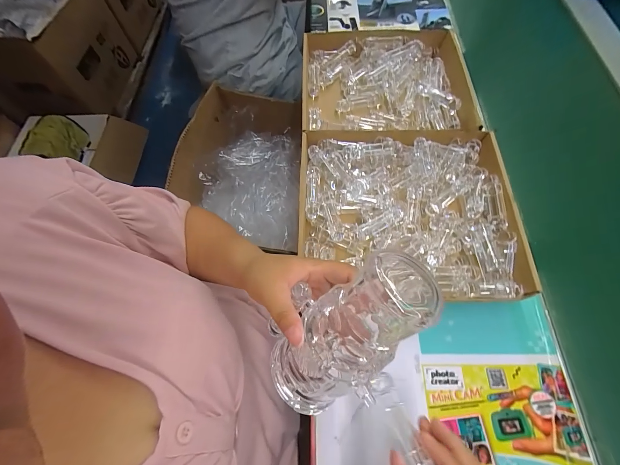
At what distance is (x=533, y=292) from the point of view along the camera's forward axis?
1.171ft

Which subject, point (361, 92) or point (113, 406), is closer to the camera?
point (113, 406)

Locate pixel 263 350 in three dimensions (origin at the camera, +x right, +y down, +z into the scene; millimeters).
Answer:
(-74, 189, 445)

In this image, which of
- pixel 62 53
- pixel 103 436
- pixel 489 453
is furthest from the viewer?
pixel 62 53

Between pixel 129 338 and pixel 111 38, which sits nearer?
pixel 129 338

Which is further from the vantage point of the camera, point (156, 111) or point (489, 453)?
point (156, 111)

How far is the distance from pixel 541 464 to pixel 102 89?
2.006 m

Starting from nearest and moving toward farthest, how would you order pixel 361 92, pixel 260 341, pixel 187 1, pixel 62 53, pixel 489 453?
pixel 489 453
pixel 260 341
pixel 361 92
pixel 187 1
pixel 62 53

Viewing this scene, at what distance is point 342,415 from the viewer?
355 millimetres

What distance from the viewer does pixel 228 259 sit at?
12.22 inches

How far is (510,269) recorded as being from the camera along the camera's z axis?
38.2 centimetres

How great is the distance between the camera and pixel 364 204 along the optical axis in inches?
16.90

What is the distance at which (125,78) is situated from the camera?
1432 millimetres

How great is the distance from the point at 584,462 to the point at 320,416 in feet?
1.027

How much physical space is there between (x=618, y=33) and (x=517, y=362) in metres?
0.980

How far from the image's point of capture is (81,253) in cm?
21.5

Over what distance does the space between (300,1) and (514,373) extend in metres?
1.144

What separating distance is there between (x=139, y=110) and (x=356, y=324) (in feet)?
6.125

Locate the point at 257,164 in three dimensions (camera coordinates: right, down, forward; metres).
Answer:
(-0.140, -0.182, 0.741)

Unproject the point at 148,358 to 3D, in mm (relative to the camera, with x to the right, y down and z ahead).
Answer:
(-132, 103, 228)

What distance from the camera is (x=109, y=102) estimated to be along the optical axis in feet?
4.812

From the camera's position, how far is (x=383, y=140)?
459 millimetres

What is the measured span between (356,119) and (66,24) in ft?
5.267
